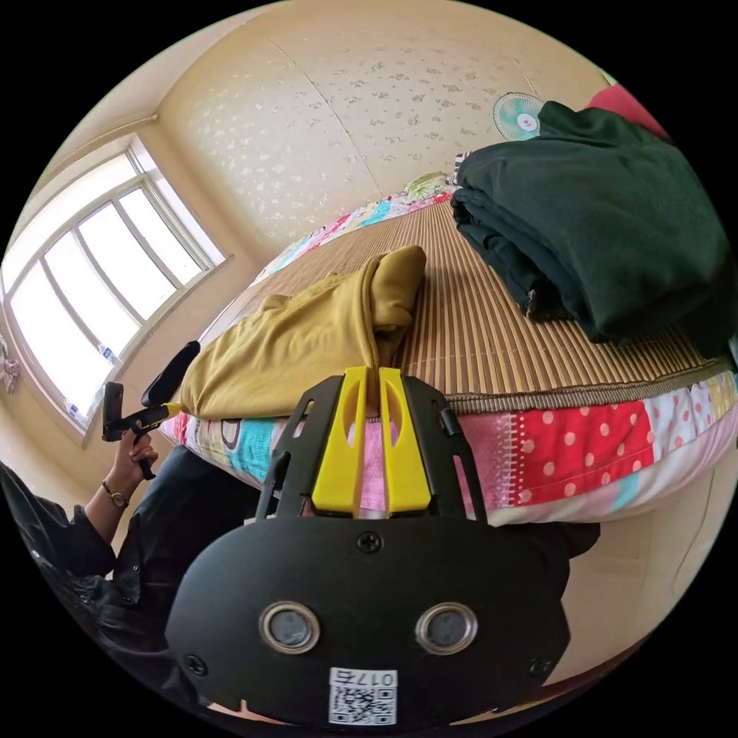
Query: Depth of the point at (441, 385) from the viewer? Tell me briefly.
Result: Along the camera's viewing axis, the point at (441, 385) is 0.192 meters out.
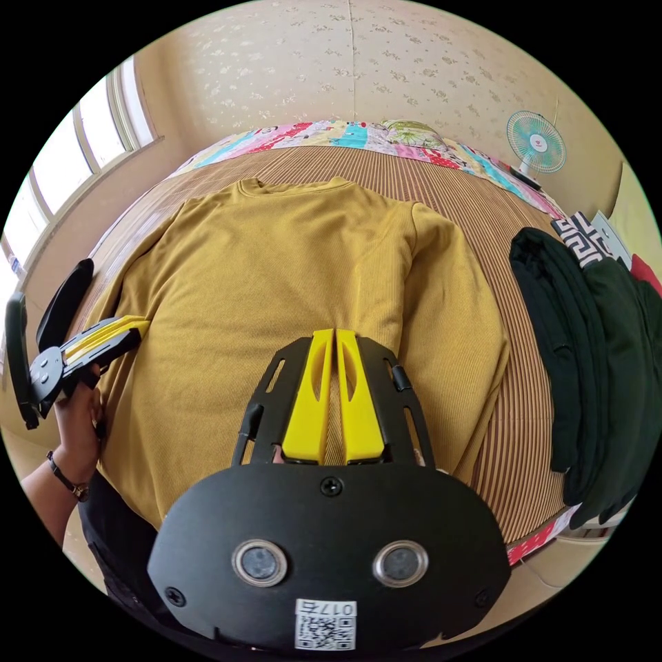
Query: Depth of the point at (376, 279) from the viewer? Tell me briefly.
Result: Along the camera's viewing axis, the point at (376, 279) is 0.206 meters out.
